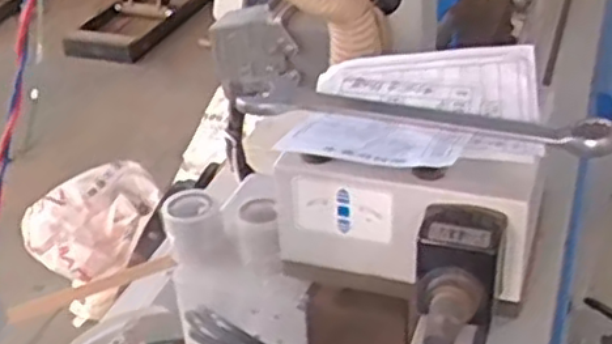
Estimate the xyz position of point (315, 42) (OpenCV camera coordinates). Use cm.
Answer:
(0.9, -11.3, 72.3)

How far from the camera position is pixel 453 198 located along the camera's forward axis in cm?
47.3

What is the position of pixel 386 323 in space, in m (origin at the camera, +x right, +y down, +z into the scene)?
(0.055, 0.104, 0.556)

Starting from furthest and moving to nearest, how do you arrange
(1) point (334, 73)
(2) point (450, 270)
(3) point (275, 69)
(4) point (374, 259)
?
(3) point (275, 69)
(1) point (334, 73)
(4) point (374, 259)
(2) point (450, 270)

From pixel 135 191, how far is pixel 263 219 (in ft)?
5.37

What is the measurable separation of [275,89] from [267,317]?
162 millimetres

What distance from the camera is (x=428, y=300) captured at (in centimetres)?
47.8

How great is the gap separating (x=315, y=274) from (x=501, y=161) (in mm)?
145

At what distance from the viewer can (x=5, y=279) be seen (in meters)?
2.41

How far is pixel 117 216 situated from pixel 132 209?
0.04 metres

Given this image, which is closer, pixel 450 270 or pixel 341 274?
pixel 450 270

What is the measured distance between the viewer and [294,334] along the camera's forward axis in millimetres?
591

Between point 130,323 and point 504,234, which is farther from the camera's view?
point 130,323

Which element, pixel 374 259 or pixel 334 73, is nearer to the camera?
pixel 374 259

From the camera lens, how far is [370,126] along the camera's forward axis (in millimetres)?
528

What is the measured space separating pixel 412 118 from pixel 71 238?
1.72m

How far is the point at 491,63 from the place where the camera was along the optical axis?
1.834 feet

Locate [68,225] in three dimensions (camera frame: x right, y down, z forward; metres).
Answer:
(-0.601, 0.137, 2.114)

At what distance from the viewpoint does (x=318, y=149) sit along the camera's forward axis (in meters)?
0.47

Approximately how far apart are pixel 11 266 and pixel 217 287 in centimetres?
199.2

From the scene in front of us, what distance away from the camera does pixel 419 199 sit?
18.99 inches

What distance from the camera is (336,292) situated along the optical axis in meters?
0.56

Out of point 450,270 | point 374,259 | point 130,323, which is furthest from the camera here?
point 130,323
